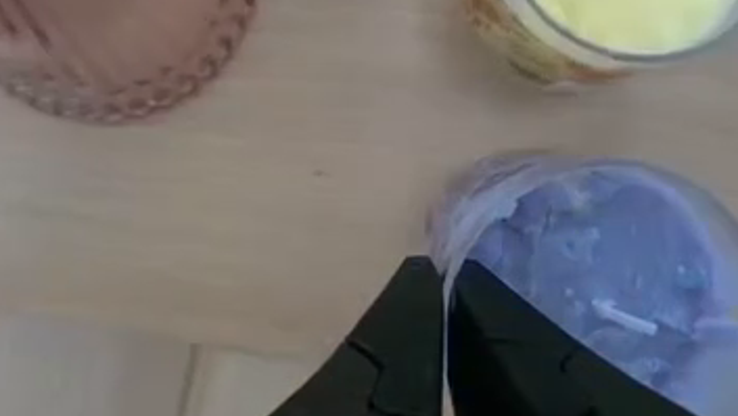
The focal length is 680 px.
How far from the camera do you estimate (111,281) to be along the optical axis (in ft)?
1.08

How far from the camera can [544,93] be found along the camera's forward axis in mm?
353

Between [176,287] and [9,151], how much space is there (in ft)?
0.35

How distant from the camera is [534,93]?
353 millimetres

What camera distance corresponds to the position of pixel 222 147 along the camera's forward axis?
33.9 centimetres

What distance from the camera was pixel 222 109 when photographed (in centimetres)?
34.0

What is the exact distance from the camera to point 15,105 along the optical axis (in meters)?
0.33

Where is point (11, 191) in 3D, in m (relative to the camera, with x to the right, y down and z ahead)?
(-0.173, -0.008, 0.330)

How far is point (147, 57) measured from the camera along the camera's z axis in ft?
1.11

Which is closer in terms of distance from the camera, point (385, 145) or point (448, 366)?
point (448, 366)

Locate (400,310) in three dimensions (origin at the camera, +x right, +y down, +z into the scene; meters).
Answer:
(0.004, 0.013, 0.086)

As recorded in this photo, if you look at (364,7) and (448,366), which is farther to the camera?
(364,7)

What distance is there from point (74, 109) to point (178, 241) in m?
0.08

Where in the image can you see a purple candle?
[613, 279]

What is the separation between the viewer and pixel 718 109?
14.15 inches

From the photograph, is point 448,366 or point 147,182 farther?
point 147,182

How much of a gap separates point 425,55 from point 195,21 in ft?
0.39

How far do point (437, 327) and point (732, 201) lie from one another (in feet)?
1.09
